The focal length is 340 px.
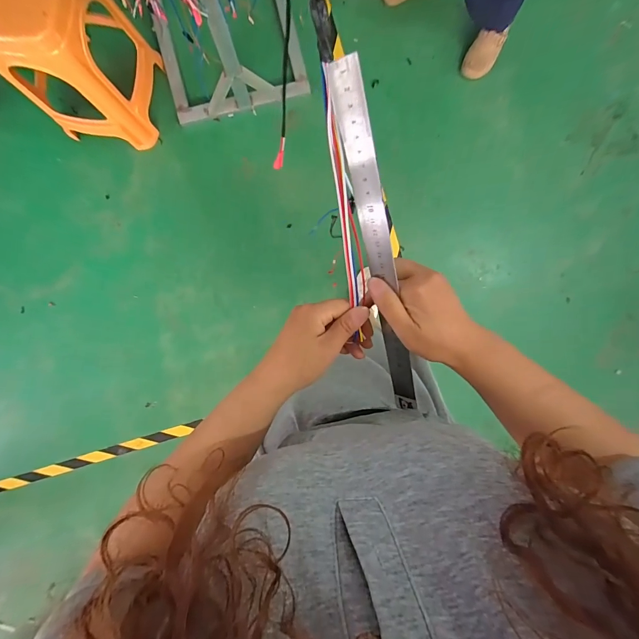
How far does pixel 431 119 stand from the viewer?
124.5cm

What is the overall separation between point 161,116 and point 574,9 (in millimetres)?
1600

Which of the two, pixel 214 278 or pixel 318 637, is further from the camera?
pixel 214 278

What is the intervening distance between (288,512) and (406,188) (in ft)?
4.432

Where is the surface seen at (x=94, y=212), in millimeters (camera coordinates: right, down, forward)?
(-844, -400, 1269)

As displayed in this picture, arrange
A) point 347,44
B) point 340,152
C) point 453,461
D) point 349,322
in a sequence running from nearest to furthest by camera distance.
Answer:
point 453,461 < point 340,152 < point 349,322 < point 347,44

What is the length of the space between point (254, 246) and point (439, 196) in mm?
731

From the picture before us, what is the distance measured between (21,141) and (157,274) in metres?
0.681

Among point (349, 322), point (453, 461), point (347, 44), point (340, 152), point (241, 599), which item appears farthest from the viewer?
point (347, 44)

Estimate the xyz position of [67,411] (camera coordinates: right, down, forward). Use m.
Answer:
(-0.981, 0.359, 1.318)

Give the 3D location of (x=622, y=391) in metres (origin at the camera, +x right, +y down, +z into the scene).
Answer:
(1.122, 0.267, 1.255)

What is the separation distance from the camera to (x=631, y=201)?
1.153 m

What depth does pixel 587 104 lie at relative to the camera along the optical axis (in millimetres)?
1258

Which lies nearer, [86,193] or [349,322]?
[349,322]

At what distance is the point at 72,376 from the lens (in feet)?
4.290

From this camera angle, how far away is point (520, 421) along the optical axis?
31.3 centimetres

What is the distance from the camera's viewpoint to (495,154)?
120.8 cm

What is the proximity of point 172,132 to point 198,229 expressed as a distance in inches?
13.71

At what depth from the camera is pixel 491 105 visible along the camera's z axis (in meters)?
1.217

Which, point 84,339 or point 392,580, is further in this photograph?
point 84,339

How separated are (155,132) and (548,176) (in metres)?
1.509

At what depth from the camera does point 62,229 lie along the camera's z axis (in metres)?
1.274

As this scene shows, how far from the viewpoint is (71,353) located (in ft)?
4.270
